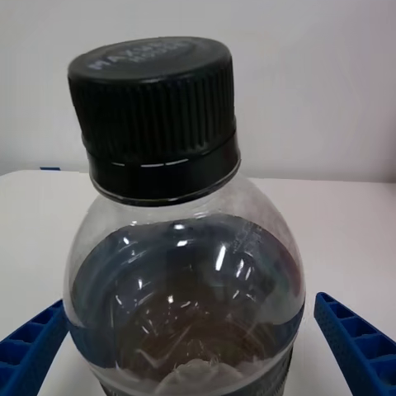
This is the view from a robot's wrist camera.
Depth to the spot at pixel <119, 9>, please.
29.3 cm
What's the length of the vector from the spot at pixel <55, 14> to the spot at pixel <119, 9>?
6.4 cm
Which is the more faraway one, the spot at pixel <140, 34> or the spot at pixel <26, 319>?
the spot at pixel <140, 34>
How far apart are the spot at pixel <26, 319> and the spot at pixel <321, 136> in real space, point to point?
30.6 cm
